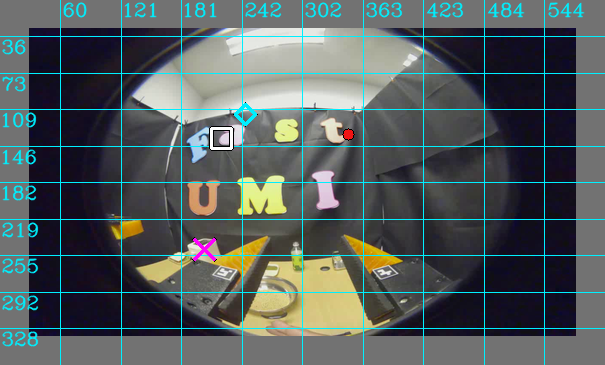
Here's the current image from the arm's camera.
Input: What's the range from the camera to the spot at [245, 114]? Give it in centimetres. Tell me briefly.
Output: About 105.2 cm from the camera.
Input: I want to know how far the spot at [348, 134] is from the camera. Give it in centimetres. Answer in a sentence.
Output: I'd say 107.9 cm.
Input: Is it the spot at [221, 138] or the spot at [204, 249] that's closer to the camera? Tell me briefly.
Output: Closer: the spot at [204, 249]
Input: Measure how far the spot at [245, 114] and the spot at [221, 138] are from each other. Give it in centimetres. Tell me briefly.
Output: Somewhere around 36.7 cm.
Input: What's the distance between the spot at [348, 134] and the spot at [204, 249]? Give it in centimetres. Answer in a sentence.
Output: That's roughly 141.6 cm.
